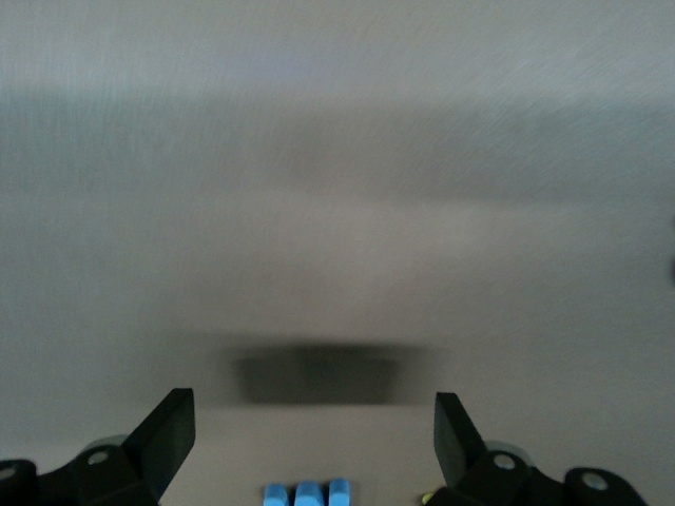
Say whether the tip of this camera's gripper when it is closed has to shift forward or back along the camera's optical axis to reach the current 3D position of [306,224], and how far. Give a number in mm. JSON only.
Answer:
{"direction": "back", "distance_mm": 19}

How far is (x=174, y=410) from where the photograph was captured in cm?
13.3

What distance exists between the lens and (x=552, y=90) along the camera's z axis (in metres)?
0.131

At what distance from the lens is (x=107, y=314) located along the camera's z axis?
0.158 meters

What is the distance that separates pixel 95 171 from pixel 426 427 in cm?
16.2

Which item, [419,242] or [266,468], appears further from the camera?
[266,468]

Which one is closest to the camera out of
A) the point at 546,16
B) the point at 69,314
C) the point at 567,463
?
the point at 546,16

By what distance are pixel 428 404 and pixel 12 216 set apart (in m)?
0.174

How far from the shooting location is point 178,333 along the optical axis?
16.0cm

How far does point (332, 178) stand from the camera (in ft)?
0.461

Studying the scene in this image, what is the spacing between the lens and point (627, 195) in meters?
0.141

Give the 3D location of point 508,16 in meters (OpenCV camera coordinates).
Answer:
(0.052, -0.074, 0.124)

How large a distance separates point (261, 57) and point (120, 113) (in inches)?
1.99

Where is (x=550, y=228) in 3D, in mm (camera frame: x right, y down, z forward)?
(75, -10, 145)

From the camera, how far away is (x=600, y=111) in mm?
133

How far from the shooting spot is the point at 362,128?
0.135 m

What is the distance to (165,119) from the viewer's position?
0.443ft

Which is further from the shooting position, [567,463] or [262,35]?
[567,463]

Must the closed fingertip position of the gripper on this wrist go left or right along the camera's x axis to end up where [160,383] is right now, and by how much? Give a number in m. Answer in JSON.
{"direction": "left", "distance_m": 0.064}

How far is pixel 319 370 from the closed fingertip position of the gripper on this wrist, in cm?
1.7

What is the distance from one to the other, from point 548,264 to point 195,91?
137mm

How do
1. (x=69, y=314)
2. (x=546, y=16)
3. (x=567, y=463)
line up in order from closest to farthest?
(x=546, y=16) < (x=69, y=314) < (x=567, y=463)

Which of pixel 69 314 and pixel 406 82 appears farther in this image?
pixel 69 314

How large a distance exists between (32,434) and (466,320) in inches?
7.54

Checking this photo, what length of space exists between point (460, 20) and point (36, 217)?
15.9 cm

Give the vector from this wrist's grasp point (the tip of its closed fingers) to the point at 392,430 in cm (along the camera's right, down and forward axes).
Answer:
(3.3, 1.2, 1.0)

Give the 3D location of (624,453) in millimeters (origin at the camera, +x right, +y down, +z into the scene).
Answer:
(124, 86, 177)
